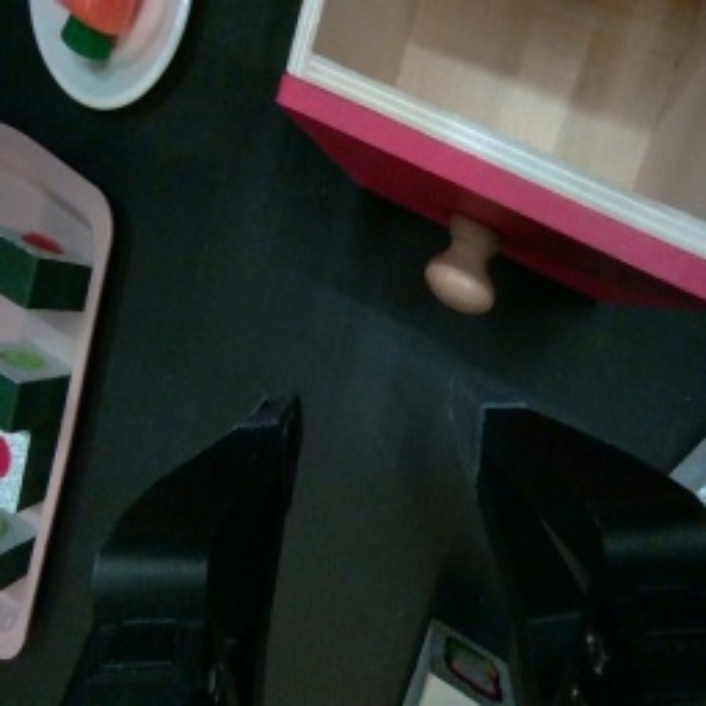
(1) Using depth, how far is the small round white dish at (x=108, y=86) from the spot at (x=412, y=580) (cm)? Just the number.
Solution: 24.7
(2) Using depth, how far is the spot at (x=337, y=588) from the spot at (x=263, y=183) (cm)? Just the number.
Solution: 15.6
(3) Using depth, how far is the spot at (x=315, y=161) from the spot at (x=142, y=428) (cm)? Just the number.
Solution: 14.4
